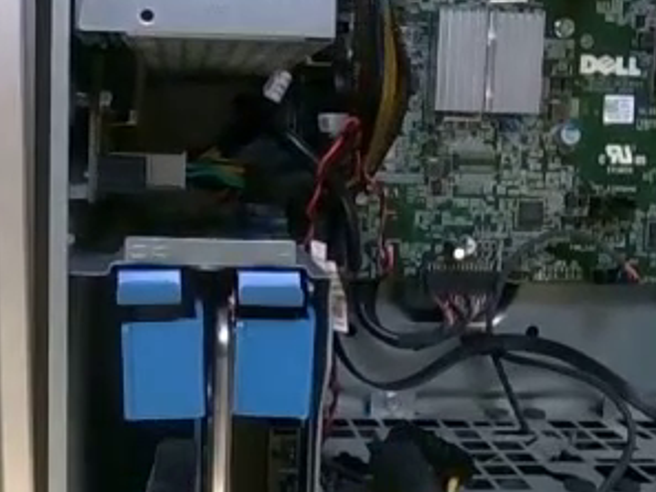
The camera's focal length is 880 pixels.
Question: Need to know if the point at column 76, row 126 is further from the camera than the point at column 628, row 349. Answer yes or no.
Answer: no

